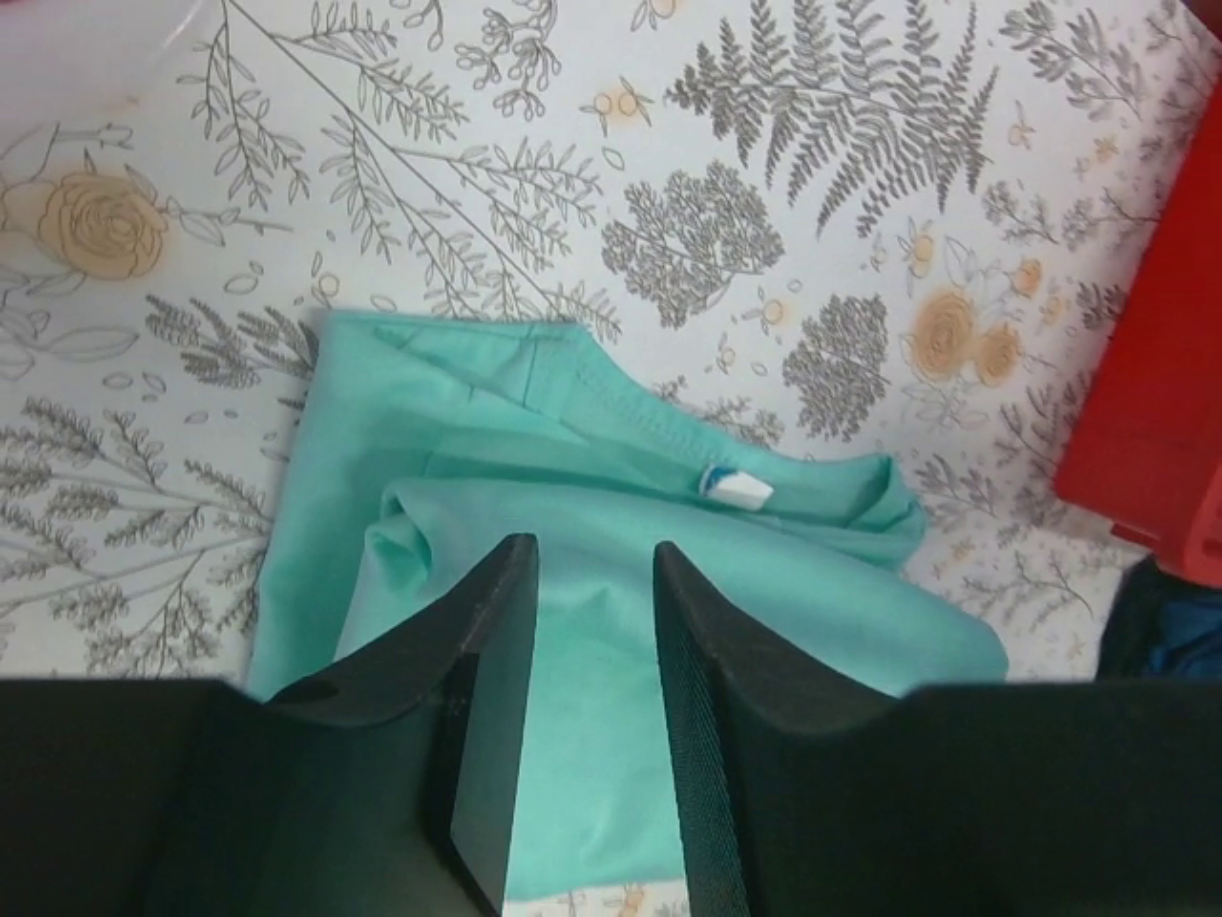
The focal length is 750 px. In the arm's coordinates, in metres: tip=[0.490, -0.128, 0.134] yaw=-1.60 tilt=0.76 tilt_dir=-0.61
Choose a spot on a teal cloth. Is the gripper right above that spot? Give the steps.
Teal cloth: pixel (451, 438)
Going straight down, the gripper lands at: (441, 447)
Offset right in the image ~ 0.004 m
Offset up in the image ~ 0.002 m
Image right, in the arm's axes = (cos(yaw), sin(yaw)) = (cos(-1.60), sin(-1.60)) = (-0.029, -1.000)
Image up, in the arm's axes = (-sin(yaw), cos(yaw)) = (1.000, -0.029)
Move = offset right * image right + offset up * image up = 0.004 * (-0.029, -1.000) + 0.002 * (1.000, -0.029) = (0.002, -0.004) m
Target = tip + move = (0.490, -0.128) + (0.002, -0.004) = (0.492, -0.132) m
Length of the move = sqrt(0.002**2 + (-0.004)**2) = 0.004 m
Lined up (within 0.02 m)? 0.004 < 0.02, so yes
